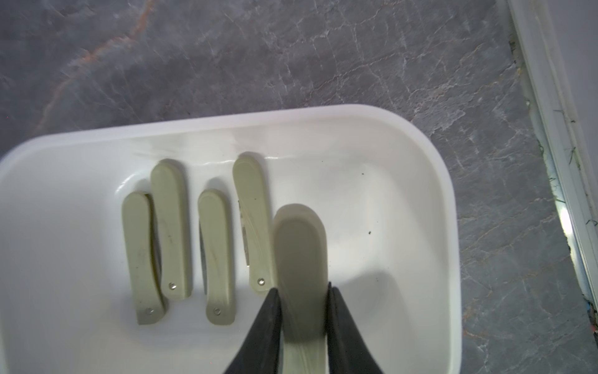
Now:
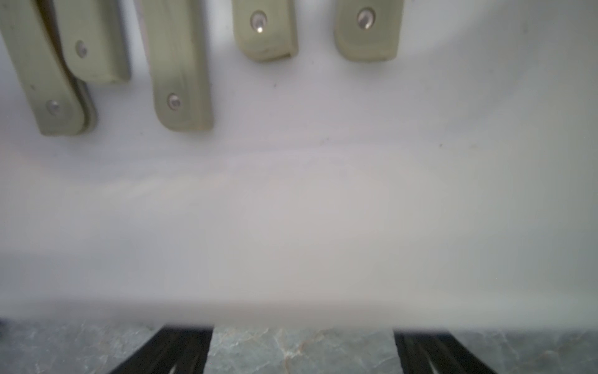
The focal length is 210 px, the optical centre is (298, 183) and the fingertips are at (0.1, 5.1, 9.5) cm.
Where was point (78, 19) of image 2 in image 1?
[171, 275]
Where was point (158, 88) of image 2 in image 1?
[210, 305]
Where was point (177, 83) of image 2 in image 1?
[220, 304]
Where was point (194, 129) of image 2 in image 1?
[225, 324]
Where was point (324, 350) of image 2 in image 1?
out of view
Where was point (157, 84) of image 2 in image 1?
[209, 304]
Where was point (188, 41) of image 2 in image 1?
[226, 290]
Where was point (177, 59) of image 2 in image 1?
[222, 294]
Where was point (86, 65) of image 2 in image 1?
[173, 293]
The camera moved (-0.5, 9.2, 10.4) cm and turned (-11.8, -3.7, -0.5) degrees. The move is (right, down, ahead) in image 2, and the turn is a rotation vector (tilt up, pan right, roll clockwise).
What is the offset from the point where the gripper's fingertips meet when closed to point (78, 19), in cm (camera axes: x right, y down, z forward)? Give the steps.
Match in image 1: (171, 275)
Lens distortion: small, but non-square pixels can throw off triangulation
Depth by eye ≈ 8.2 cm
Right of the camera ≈ -8.7 cm
Down from the camera ≈ -6.0 cm
Offset = (right, down, depth) − fingertips = (-8.7, -6.0, 8.2) − (0.1, 5.1, 9.5) = (-8.8, -11.1, -1.3) cm
If I closed now, would that point be between the fingertips? no
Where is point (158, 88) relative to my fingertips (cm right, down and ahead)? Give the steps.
Match in image 1: (210, 305)
Lens distortion: small, but non-square pixels can throw off triangulation
Depth by eye ≈ 8.5 cm
Right of the camera ≈ -5.7 cm
Down from the camera ≈ -3.6 cm
Offset = (right, down, depth) − fingertips = (-5.7, -3.6, 8.5) − (0.1, 5.1, 9.5) = (-5.8, -8.7, -1.0) cm
If I closed now, would that point be between the fingertips? no
